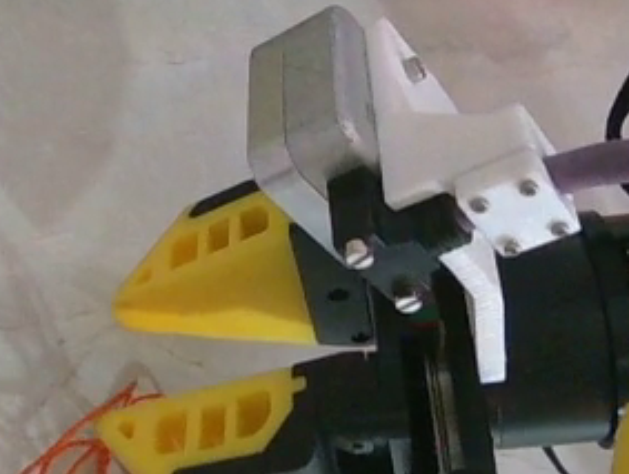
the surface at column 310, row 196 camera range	6.4 inches
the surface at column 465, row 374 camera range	7.8 inches
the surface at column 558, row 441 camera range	8.8 inches
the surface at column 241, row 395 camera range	8.4 inches
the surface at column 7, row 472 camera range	9.7 inches
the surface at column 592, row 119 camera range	19.8 inches
